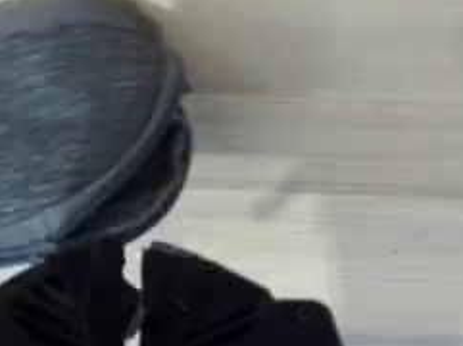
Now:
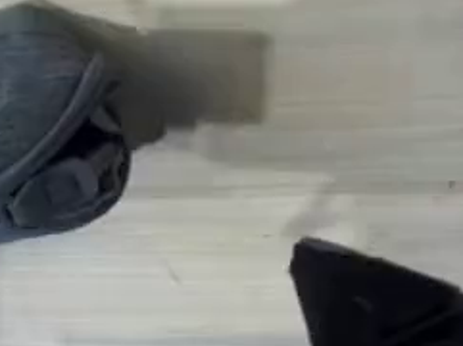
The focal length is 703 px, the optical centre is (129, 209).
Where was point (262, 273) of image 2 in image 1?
[289, 269]
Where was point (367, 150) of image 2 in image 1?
[417, 154]
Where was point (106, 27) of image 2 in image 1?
[156, 7]
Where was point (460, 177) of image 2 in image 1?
out of view
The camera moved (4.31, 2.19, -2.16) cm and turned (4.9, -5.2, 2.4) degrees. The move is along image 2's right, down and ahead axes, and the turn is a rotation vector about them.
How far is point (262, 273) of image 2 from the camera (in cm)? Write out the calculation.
In image 1: (289, 269)
Lens distortion: small
Corrected for the turn = (289, 269) rotated by (-4.9, 5.2, -2.4) degrees = (364, 324)
Disparity in x = 364 − 262 = 102 px
Pixels from centre = 364 − 129 = 235 px
Depth = (focal length × move right − pixels from centre × move ahead) ÷ disparity = (703 × 4.31 − 235 × (-2.16)) ÷ 102 = (3029.93 − (-507.6)) ÷ 102 = 3537.53 ÷ 102 = 34.7 cm
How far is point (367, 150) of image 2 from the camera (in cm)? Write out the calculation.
In image 1: (417, 154)
Lens distortion: small
Corrected for the turn = (417, 154) rotated by (-4.9, 5.2, -2.4) degrees = (492, 199)
Disparity in x = 492 − 367 = 125 px
Pixels from centre = 492 − 129 = 363 px
Depth = (focal length × move right − pixels from centre × move ahead) ÷ disparity = (703 × 4.31 − 363 × (-2.16)) ÷ 125 = (3029.93 − (-784.08)) ÷ 125 = 3814.01 ÷ 125 = 30.5 cm
